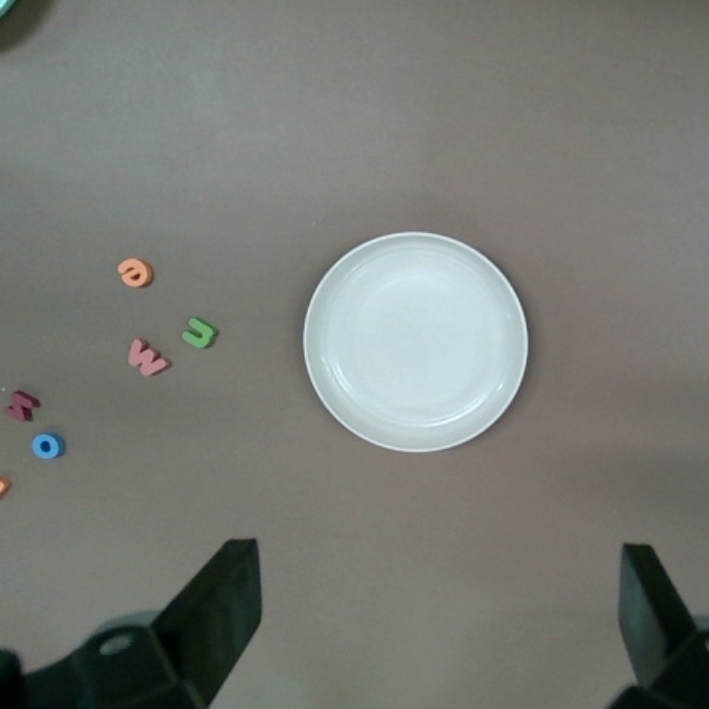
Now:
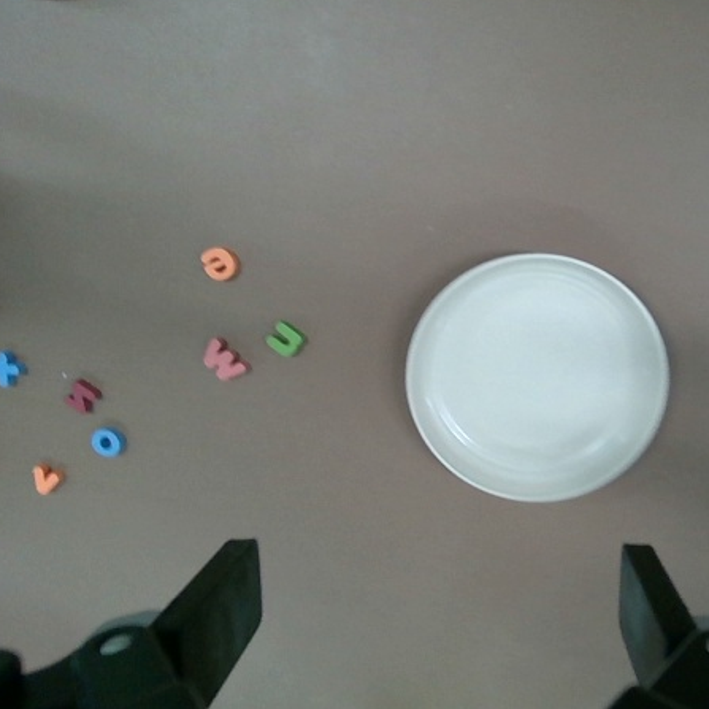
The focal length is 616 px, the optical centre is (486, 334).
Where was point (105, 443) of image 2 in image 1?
[45, 447]
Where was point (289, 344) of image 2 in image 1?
[203, 338]
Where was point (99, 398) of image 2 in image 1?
[36, 406]
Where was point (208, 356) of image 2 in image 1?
[132, 355]
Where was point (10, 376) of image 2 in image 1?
out of view
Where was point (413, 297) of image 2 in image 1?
[305, 284]
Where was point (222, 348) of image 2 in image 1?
[144, 347]
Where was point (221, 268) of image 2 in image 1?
[136, 276]
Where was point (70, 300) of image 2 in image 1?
[4, 319]
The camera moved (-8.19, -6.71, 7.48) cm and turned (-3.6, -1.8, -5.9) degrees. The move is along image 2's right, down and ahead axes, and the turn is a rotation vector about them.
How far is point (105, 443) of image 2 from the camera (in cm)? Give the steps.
Same point in image 1: (45, 447)
Lens distortion: small
Corrected for the turn = (45, 447) rotated by (3.6, 1.8, 5.9) degrees = (70, 362)
Parallax in y = 362 - 443 = -81 px
Pixels from centre = 362 - 334 = 28 px
Depth = (focal length * move down - pixels from centre * move ahead) / parallax = (616 * (-6.71) - 28 * 7.48) / (-81) = (-4133.36 - 209.44) / (-81) = -4342.8 / (-81) = 53.6 cm
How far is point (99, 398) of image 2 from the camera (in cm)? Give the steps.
Same point in image 1: (36, 406)
Lens distortion: small
Corrected for the turn = (36, 406) rotated by (3.6, 1.8, 5.9) degrees = (63, 322)
Parallax in y = 322 - 398 = -76 px
Pixels from centre = 322 - 334 = -12 px
Depth = (focal length * move down - pixels from centre * move ahead) / parallax = (616 * (-6.71) - (-12) * 7.48) / (-76) = (-4133.36 - (-89.76)) / (-76) = -4043.6 / (-76) = 53.2 cm
